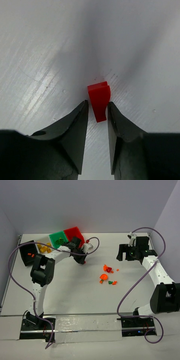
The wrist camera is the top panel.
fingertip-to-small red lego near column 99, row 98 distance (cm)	1.0
